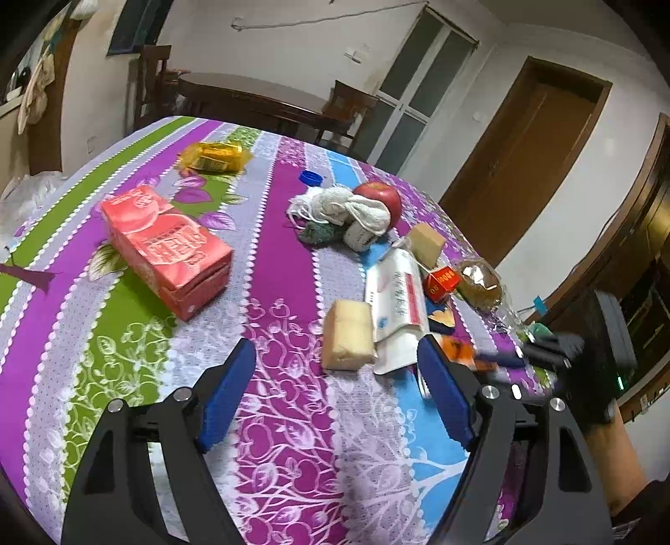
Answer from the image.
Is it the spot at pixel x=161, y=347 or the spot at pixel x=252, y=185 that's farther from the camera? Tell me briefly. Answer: The spot at pixel x=252, y=185 lies farther out.
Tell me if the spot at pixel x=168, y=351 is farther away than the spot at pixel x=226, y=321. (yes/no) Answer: No
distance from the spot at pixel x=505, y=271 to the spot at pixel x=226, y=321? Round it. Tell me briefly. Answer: It's about 198 cm.
